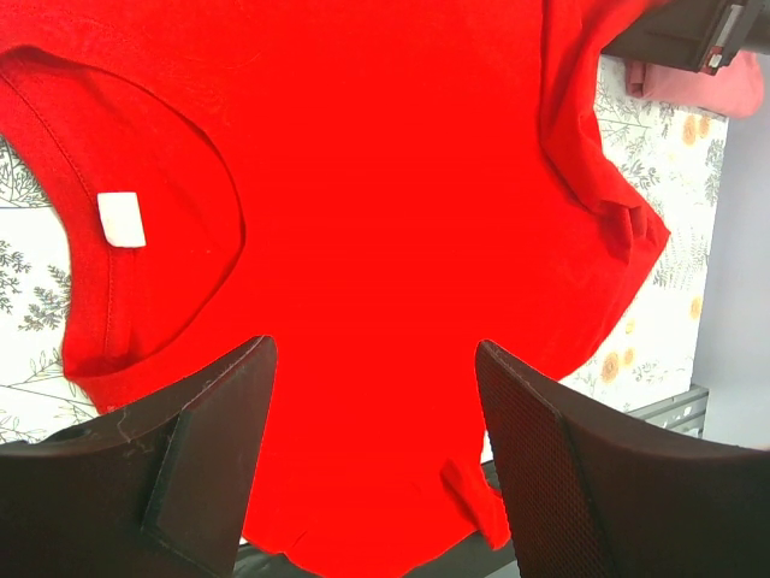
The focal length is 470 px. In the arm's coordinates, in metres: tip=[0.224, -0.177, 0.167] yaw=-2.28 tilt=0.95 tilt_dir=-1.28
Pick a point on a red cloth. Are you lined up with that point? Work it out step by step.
Red cloth: pixel (378, 187)
Going straight down, the gripper lands at: (219, 299)
Error right in the image ~ 0.107 m
Error up in the image ~ 0.068 m
Image right, in the arm's axes = (cos(yaw), sin(yaw)) = (cos(-2.28), sin(-2.28)) = (-0.651, -0.759)
Image up, in the arm's axes = (-sin(yaw), cos(yaw)) = (0.759, -0.651)
Move = error right * image right + error up * image up = 0.107 * (-0.651, -0.759) + 0.068 * (0.759, -0.651) = (-0.018, -0.125) m
Target = tip + move = (0.224, -0.177) + (-0.018, -0.125) = (0.206, -0.302) m
Length of the move = sqrt((-0.018)**2 + (-0.125)**2) = 0.126 m
Lined up (within 0.02 m)? 0.126 >= 0.02, so no
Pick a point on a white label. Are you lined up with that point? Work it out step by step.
White label: pixel (118, 207)
Going straight down, the gripper lands at: (219, 299)
Error right in the image ~ -0.051 m
Error up in the image ~ 0.049 m
Image right, in the arm's axes = (cos(yaw), sin(yaw)) = (cos(-2.28), sin(-2.28)) = (-0.651, -0.759)
Image up, in the arm's axes = (-sin(yaw), cos(yaw)) = (0.759, -0.651)
Move = error right * image right + error up * image up = -0.051 * (-0.651, -0.759) + 0.049 * (0.759, -0.651) = (0.070, 0.007) m
Target = tip + move = (0.224, -0.177) + (0.070, 0.007) = (0.294, -0.170) m
Length of the move = sqrt(0.070**2 + 0.007**2) = 0.070 m
Lined up (within 0.02 m)? 0.070 >= 0.02, so no
